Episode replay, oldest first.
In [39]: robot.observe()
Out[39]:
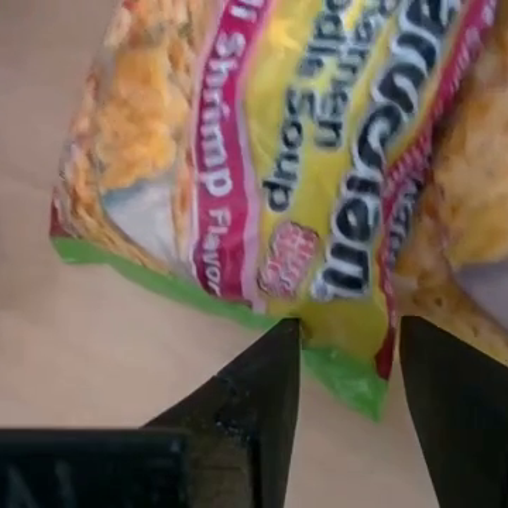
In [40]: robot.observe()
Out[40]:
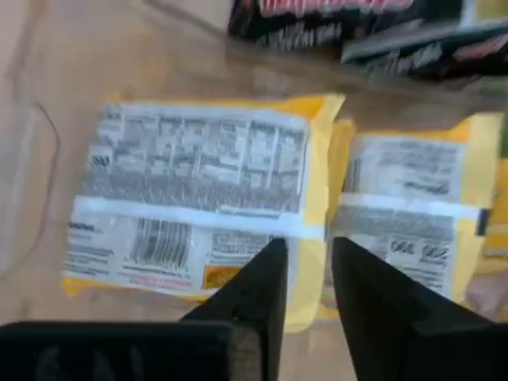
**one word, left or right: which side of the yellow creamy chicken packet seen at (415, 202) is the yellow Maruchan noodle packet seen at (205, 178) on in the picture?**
left

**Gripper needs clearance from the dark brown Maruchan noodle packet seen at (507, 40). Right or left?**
left

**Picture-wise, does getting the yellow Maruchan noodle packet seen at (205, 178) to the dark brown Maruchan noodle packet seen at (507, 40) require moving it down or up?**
up

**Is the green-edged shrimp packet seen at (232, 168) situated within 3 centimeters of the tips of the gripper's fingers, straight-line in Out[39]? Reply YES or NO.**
NO.

